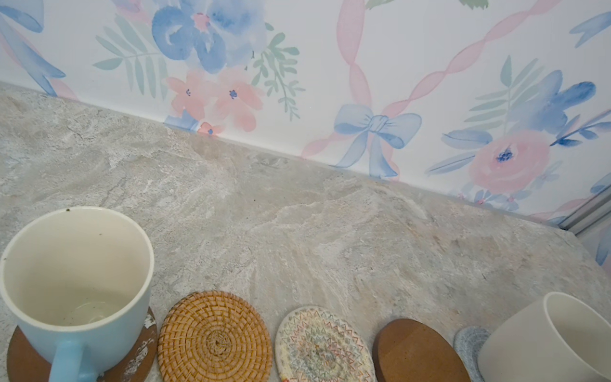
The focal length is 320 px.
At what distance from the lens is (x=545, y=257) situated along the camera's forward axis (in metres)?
0.631

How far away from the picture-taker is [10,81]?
1.391ft

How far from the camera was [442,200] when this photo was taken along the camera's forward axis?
631 mm

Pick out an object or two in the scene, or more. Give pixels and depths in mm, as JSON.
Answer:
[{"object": "cream mug", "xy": [538, 351], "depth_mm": 328}]

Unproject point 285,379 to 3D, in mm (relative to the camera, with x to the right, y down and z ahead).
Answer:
(-19, 161, 282)

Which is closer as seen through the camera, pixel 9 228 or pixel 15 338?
pixel 15 338

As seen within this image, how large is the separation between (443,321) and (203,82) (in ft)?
1.460

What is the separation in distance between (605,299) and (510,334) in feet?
1.234

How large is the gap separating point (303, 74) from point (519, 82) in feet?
1.077

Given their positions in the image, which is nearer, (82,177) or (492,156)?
(82,177)

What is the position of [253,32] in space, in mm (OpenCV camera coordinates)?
(-75, -198, 452)

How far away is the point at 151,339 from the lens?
0.251 meters

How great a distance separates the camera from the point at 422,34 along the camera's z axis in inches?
19.51

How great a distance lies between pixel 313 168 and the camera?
0.544m

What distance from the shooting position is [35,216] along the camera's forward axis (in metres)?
0.292

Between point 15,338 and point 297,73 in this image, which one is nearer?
point 15,338

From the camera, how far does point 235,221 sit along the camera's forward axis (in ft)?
1.302

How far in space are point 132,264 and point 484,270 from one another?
19.97 inches
